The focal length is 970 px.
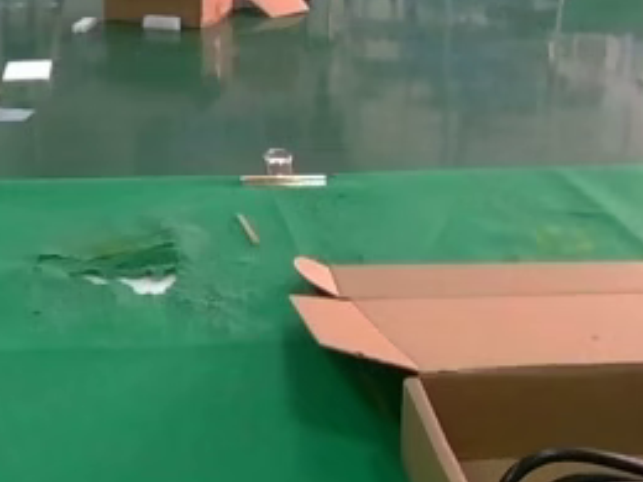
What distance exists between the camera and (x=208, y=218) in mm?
747

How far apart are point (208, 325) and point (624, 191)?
1.381ft

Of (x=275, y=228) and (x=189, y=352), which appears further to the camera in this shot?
(x=275, y=228)

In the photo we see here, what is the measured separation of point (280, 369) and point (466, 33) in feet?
11.82

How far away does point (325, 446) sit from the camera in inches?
19.93

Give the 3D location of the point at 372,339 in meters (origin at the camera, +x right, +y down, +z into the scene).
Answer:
(0.025, 0.052, 0.531)

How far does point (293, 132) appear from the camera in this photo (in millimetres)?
3014

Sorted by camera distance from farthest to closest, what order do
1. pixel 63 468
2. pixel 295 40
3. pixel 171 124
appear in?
pixel 295 40 > pixel 171 124 > pixel 63 468

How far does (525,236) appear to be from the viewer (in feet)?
2.56

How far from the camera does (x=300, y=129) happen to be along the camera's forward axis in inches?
119.41

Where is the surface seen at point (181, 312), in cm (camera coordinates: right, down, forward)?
(-8.9, 4.5, 61.6)

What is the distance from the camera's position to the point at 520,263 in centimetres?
68.2

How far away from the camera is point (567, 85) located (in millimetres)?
3476

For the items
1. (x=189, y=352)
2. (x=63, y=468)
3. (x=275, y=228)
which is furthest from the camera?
(x=275, y=228)

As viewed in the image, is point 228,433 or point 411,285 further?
point 411,285

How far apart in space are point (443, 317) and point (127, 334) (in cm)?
18.6

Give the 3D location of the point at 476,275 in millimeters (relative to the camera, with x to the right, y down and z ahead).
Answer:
(96, 21, 656)

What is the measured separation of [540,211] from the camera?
2.690 feet

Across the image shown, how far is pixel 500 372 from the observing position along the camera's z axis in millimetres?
491

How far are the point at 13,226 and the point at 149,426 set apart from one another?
10.52 inches

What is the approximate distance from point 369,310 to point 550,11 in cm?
400.3

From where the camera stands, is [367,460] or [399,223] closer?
[367,460]

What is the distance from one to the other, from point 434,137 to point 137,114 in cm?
92.8
